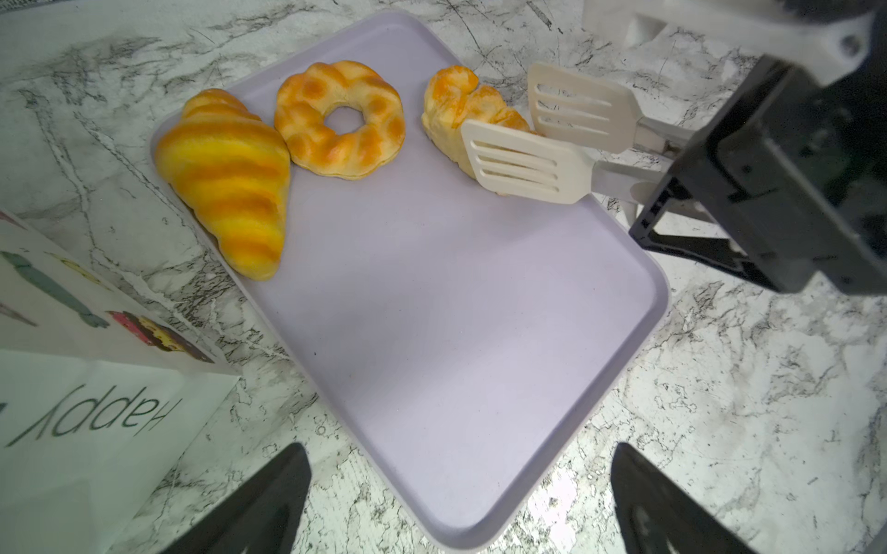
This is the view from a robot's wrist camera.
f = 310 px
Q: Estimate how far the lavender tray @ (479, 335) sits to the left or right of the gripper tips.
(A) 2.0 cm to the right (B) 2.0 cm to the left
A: A
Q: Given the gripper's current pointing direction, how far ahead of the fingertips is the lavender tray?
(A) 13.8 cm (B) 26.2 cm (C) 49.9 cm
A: A
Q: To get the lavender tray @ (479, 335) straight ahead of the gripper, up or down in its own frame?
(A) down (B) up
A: A
